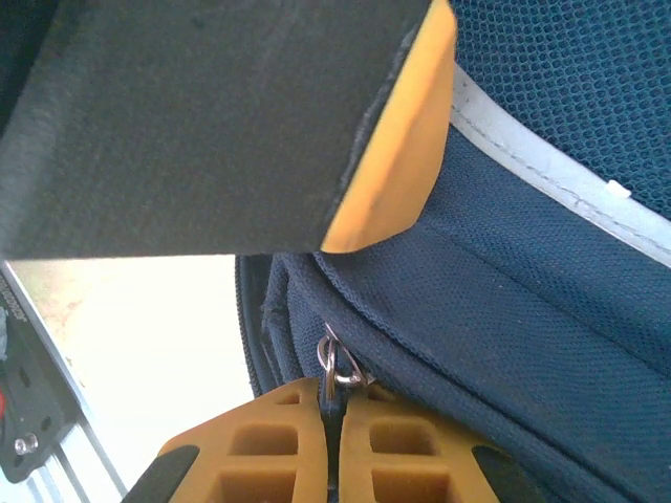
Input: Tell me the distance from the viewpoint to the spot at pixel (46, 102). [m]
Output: 0.035 meters
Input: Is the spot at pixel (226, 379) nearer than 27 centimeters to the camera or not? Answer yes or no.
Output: Yes
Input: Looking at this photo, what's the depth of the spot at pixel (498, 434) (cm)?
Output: 6.3 centimeters
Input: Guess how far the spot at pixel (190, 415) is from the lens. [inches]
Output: 8.7 inches
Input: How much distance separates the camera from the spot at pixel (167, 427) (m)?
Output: 0.226 meters
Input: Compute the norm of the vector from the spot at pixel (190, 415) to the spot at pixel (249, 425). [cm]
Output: 17.2 centimeters
